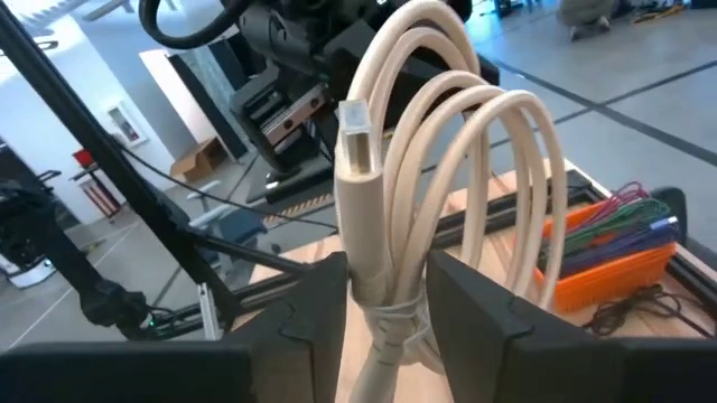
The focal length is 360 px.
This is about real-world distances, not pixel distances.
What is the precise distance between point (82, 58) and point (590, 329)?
573.2cm

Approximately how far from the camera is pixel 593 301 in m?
0.457

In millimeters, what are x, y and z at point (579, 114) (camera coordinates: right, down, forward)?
(1624, -645, 2614)

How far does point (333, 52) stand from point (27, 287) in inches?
219.31

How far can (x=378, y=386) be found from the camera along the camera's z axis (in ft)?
0.379

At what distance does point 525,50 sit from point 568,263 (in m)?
4.527

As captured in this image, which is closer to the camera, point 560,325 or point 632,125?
point 560,325

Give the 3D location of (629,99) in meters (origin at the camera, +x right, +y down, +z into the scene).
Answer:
(1.903, -0.729, 2.505)

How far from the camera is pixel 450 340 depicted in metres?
0.088

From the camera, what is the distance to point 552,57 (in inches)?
146.14

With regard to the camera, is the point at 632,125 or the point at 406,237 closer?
the point at 406,237

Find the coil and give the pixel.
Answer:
(436, 168)

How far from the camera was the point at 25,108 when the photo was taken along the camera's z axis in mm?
4397

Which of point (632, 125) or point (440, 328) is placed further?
point (632, 125)

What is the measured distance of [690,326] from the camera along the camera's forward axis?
40.0 cm

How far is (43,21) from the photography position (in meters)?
4.054

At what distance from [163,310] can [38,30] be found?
5.028 meters

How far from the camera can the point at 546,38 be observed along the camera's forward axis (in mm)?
4290
